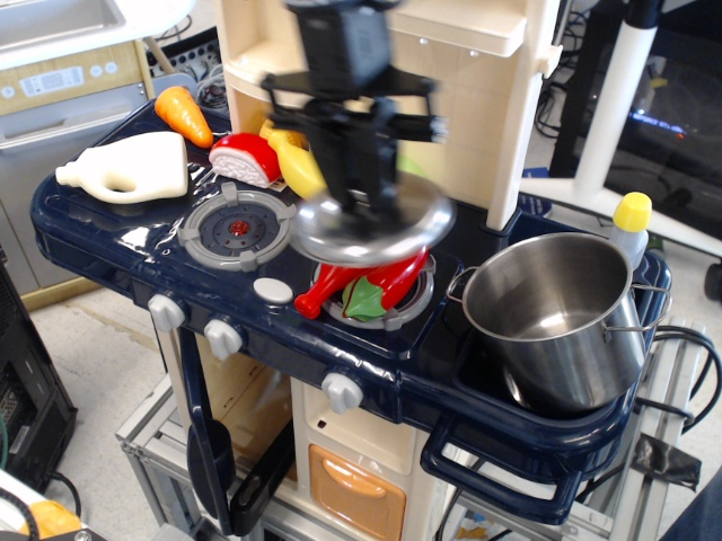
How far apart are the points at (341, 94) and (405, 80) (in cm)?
3.3
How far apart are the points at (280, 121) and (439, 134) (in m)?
0.093
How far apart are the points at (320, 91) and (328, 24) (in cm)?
3.6
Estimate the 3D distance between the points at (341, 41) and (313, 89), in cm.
3.3
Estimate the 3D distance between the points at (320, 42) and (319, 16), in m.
0.013
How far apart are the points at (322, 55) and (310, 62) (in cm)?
0.8
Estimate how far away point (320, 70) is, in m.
0.341
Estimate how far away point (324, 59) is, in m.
0.336
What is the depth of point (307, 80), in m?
0.362
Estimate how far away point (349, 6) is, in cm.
31.3
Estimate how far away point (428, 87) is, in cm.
32.9
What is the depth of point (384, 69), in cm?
35.7
